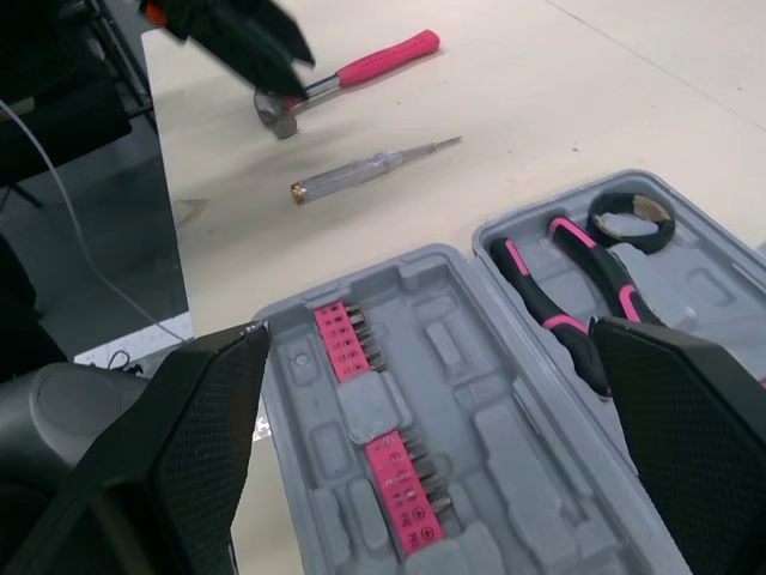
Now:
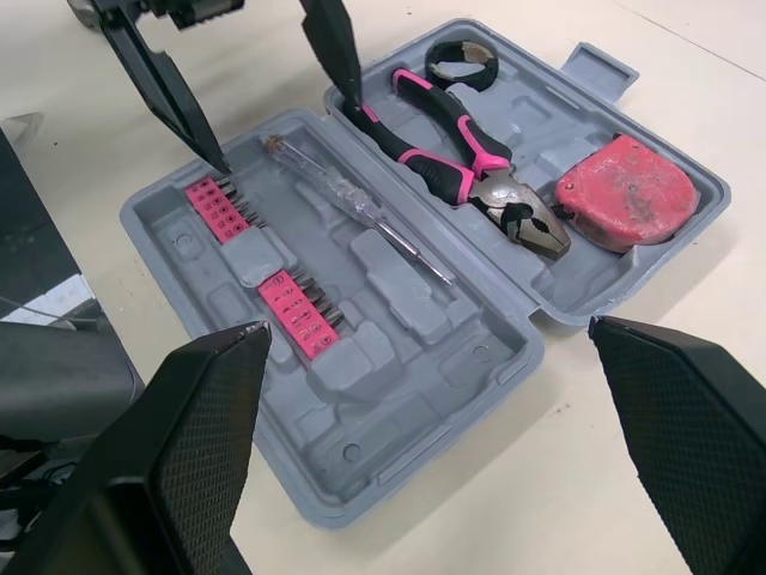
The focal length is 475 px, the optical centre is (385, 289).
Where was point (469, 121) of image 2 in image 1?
[634, 293]
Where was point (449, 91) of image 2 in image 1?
[613, 251]
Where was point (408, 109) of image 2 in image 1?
[561, 259]
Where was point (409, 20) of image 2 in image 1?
[575, 157]
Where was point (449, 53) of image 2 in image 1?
[617, 204]
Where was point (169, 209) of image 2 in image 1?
[295, 323]
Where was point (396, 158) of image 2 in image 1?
[542, 322]
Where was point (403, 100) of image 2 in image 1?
[557, 247]
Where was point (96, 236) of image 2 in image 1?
hidden
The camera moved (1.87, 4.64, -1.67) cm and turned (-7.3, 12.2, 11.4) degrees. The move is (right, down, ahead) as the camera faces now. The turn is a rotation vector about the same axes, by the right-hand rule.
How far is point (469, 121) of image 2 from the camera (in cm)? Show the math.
Match in image 1: (634, 293)
Lens distortion: small
Corrected for the turn = (634, 293) rotated by (7.3, -12.2, -11.4) degrees = (510, 198)
Parallax in y = 198 - 121 = 77 px
Pixels from centre = 198 - 289 = -91 px
Depth = (focal length * move down - pixels from centre * move ahead) / parallax = (475 * 4.64 - (-91) * (-1.67)) / 77 = (2204 - 151.97) / 77 = 2052.03 / 77 = 26.6 cm
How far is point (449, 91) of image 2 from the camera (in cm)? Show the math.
Match in image 1: (613, 251)
Lens distortion: small
Corrected for the turn = (613, 251) rotated by (7.3, -12.2, -11.4) degrees = (486, 162)
Parallax in y = 162 - 91 = 71 px
Pixels from centre = 162 - 289 = -127 px
Depth = (focal length * move down - pixels from centre * move ahead) / parallax = (475 * 4.64 - (-127) * (-1.67)) / 71 = (2204 - 212.09) / 71 = 1991.91 / 71 = 28.1 cm
